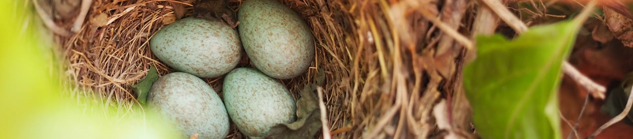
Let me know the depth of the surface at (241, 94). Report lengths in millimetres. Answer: 131 millimetres
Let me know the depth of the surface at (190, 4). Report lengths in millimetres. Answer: 140 millimetres
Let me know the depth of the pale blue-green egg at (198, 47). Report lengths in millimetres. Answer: 131 millimetres
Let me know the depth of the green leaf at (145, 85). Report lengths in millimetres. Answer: 134 millimetres
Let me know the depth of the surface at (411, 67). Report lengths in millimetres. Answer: 98 millimetres
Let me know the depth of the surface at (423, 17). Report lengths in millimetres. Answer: 96 millimetres
